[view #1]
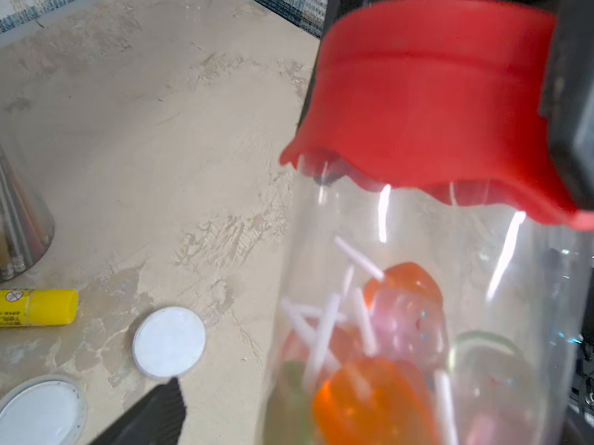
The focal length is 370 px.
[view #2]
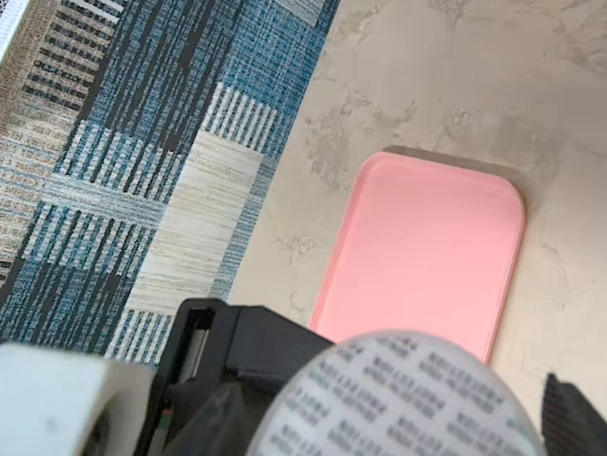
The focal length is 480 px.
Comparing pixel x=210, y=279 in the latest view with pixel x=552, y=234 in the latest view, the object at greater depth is pixel x=210, y=279 in the latest view.
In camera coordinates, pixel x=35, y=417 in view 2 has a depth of 10 cm.
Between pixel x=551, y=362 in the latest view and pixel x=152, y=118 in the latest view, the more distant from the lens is pixel x=152, y=118 in the latest view.
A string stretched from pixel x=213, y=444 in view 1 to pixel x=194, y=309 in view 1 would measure 10 cm.
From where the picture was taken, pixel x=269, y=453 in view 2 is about 8 cm away.
